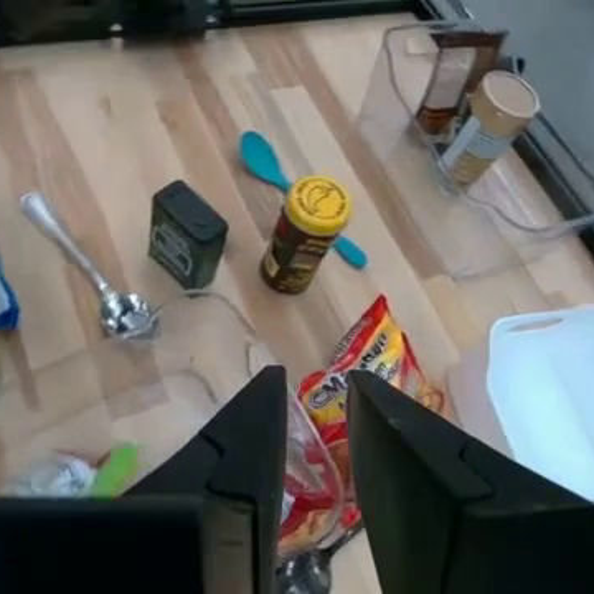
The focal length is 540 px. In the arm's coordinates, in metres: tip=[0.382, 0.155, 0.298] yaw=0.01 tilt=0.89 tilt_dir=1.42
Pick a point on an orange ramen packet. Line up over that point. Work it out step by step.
Orange ramen packet: pixel (373, 348)
Where the gripper would land: (198, 541)
Offset right in the picture ≈ 0.118 m
Offset up in the picture ≈ 0.130 m
Picture right, in the arm's axes = (cos(yaw), sin(yaw)) = (cos(0.01), sin(0.01)) = (1.000, 0.010)
Picture up, in the arm's axes = (-sin(yaw), cos(yaw)) = (-0.010, 1.000)
Move = offset right * picture right + offset up * picture up = 0.118 * (1.000, 0.010) + 0.130 * (-0.010, 1.000) = (0.117, 0.131) m
New position = tip + move = (0.382, 0.155) + (0.117, 0.131) = (0.499, 0.286) m
Distance to move = sqrt(0.117^2 + 0.131^2) = 0.176 m
Already lined up (within 0.02 m)? 0.176 >= 0.02, so no
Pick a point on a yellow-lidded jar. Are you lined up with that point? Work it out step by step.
Yellow-lidded jar: pixel (319, 205)
Where the gripper would land: (198, 541)
Offset right in the picture ≈ 0.065 m
Offset up in the picture ≈ 0.218 m
Picture right, in the arm's axes = (cos(yaw), sin(yaw)) = (cos(0.01), sin(0.01)) = (1.000, 0.010)
Picture up, in the arm's axes = (-sin(yaw), cos(yaw)) = (-0.010, 1.000)
Move = offset right * picture right + offset up * picture up = 0.065 * (1.000, 0.010) + 0.218 * (-0.010, 1.000) = (0.063, 0.219) m
New position = tip + move = (0.382, 0.155) + (0.063, 0.219) = (0.445, 0.374) m
Distance to move = sqrt(0.063^2 + 0.219^2) = 0.228 m
Lined up (within 0.02 m)? 0.228 >= 0.02, so no
